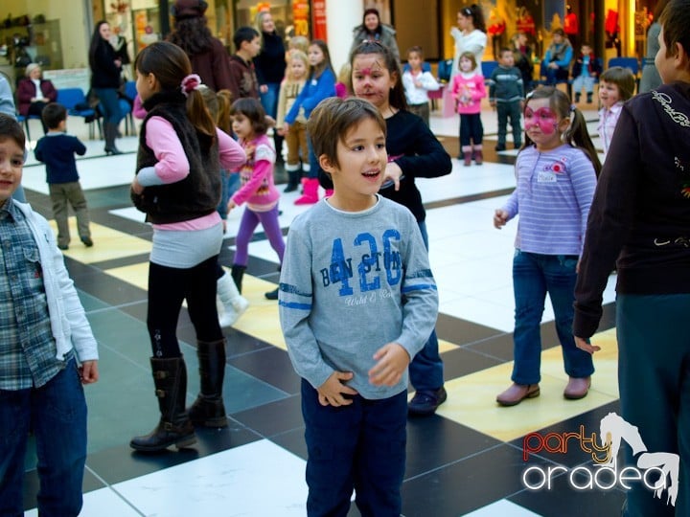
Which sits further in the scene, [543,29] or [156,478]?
[543,29]

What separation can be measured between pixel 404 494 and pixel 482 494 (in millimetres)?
296

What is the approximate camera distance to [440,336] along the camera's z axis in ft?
18.8

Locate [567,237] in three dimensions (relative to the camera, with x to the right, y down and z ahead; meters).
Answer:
(1.00, -0.09, 4.36)

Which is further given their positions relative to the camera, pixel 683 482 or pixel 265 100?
pixel 265 100

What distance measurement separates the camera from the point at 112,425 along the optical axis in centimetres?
464

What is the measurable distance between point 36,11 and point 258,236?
9584 mm

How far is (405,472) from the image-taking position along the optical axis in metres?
3.90

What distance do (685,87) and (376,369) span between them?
3.74ft

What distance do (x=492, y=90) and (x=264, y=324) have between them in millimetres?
7988

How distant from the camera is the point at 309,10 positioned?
2005 cm

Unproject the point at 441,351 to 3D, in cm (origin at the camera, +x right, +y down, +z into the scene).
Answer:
(54, 53, 545)

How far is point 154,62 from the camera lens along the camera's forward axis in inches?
158

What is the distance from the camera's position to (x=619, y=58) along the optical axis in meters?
19.9

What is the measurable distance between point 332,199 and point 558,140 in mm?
1893

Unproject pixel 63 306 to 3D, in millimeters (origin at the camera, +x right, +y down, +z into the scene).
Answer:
(-890, 153, 3061)

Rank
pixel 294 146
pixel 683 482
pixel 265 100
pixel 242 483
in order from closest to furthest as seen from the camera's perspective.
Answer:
pixel 683 482, pixel 242 483, pixel 294 146, pixel 265 100

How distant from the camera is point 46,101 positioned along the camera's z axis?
52.4 feet

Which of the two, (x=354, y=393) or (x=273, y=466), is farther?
(x=273, y=466)

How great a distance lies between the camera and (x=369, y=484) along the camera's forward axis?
2.95 metres

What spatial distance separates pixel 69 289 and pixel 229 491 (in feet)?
3.98

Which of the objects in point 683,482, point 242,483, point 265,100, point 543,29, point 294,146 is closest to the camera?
point 683,482

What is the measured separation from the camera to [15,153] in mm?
2988
